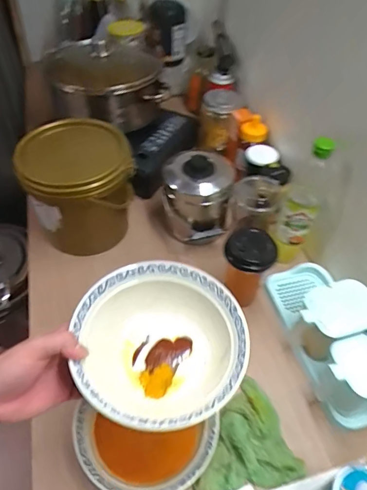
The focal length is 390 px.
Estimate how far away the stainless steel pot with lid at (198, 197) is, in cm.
77.2
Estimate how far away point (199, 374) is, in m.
0.40
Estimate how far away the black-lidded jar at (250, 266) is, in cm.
66.3
